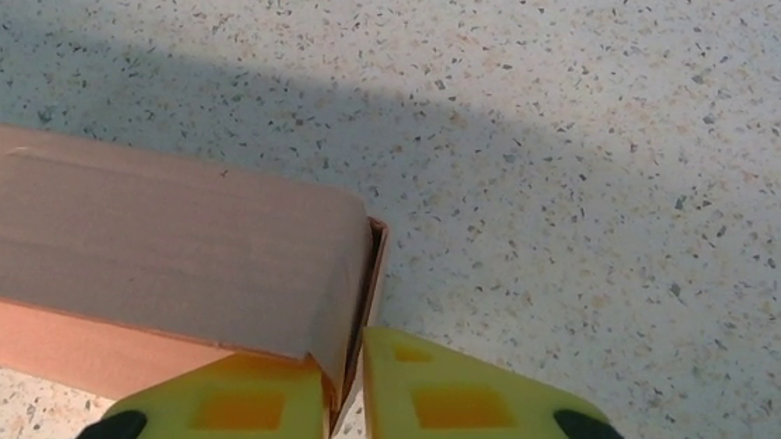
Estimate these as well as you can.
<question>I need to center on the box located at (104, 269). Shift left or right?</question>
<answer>The box located at (104, 269)? left.</answer>
